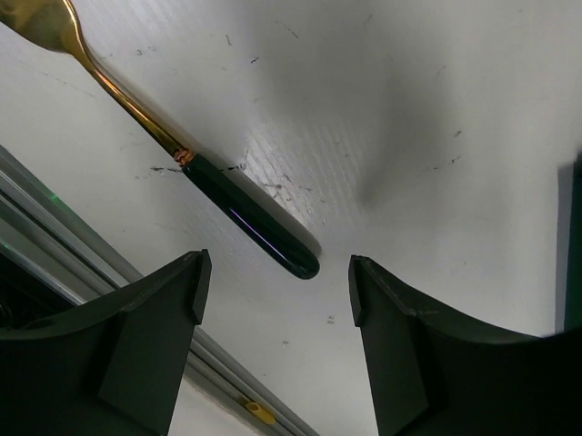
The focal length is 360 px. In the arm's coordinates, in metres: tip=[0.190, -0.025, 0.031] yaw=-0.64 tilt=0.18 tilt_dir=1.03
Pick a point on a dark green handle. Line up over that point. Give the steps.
Dark green handle: pixel (284, 247)
Going straight down, the gripper lands at: (278, 232)
Gap right in the image ≈ 0.002 m
Gap up in the image ≈ -0.008 m
Image right, in the arm's axes = (cos(yaw), sin(yaw)) = (cos(-0.64), sin(-0.64)) = (0.802, -0.597)
Image up, in the arm's axes = (-sin(yaw), cos(yaw)) = (0.597, 0.802)
Move = gap right × image right + gap up × image up = 0.002 × (0.802, -0.597) + (-0.008) × (0.597, 0.802) = (-0.003, -0.008) m
Goal = tip + move = (0.190, -0.025) + (-0.003, -0.008) = (0.187, -0.033) m
Distance to move = √((-0.003)² + (-0.008)²) = 0.009 m
Lined up to begin with (within 0.02 m)? 0.009 < 0.02, so yes
